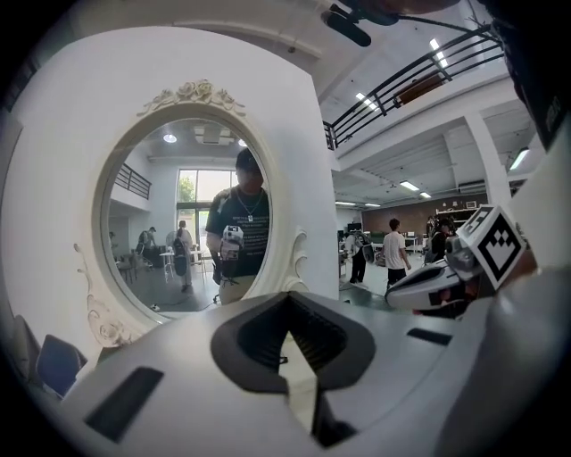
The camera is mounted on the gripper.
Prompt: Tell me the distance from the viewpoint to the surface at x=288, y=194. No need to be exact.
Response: 349 mm.

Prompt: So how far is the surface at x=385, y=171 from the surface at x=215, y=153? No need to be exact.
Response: 4225 mm.

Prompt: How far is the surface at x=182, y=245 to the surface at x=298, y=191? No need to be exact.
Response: 343 mm.

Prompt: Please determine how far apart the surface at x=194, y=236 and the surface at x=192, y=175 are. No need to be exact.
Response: 156 mm.

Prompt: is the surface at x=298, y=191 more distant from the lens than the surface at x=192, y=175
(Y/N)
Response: Y.

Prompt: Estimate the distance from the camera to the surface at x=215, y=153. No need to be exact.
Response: 303 mm.

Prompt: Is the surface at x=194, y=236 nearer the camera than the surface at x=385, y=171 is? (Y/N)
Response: Y.

